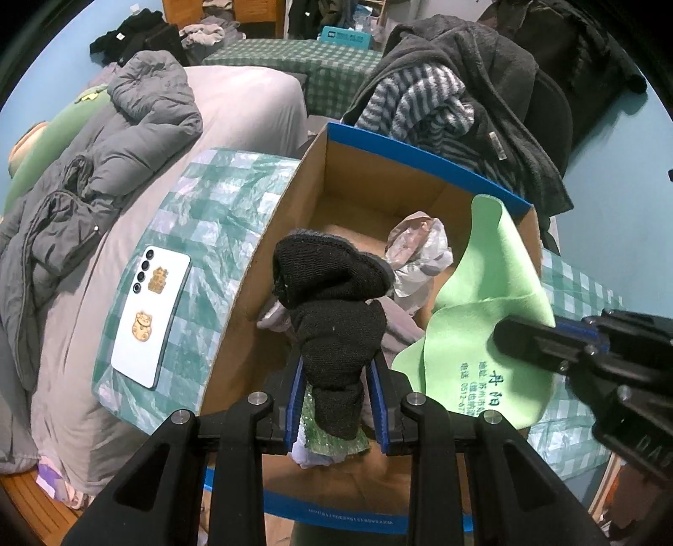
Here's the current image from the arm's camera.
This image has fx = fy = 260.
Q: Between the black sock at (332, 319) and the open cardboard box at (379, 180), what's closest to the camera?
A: black sock
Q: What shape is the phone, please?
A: The phone is a rectangle with rounded corners.
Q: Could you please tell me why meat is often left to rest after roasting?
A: Resting helps the meat keep more of its juices when it is cut.
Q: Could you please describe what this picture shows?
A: Black gripper arms hold a dark piece of fabric over an open cardboard box containing cloth and crumpled plastic, in a room with a bed and piles of clothes.
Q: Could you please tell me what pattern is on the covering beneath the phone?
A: It has a green and white checked pattern.
